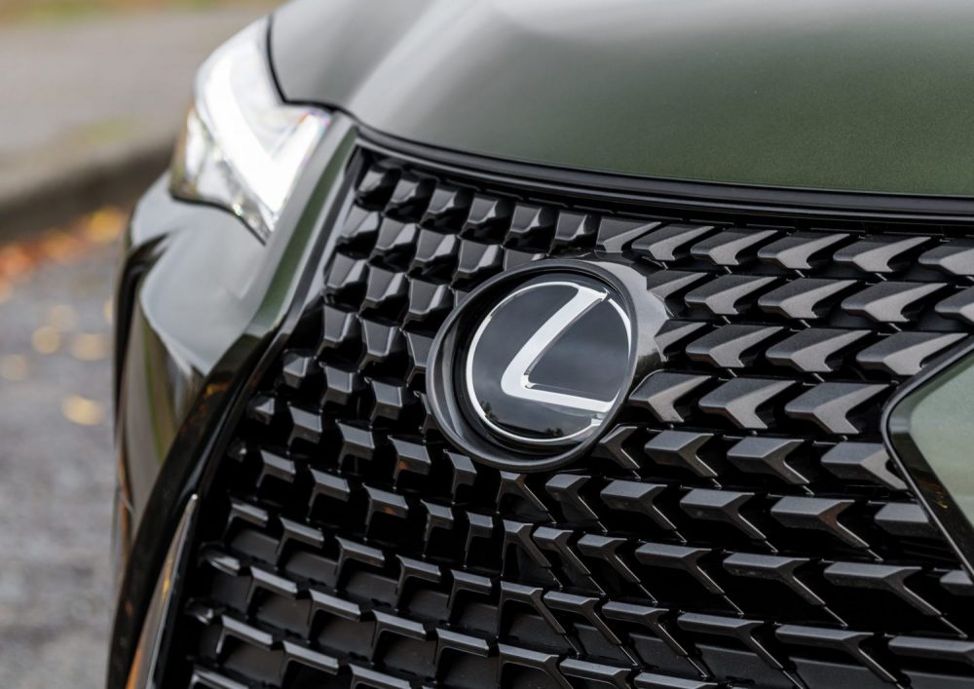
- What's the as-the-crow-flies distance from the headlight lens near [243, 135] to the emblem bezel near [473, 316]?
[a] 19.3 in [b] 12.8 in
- a
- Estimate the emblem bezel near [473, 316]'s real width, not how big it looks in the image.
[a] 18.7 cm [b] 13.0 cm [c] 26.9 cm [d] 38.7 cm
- a
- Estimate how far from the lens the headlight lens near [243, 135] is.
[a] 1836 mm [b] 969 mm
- a
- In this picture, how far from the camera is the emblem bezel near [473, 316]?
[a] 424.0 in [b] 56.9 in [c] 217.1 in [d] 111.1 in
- b
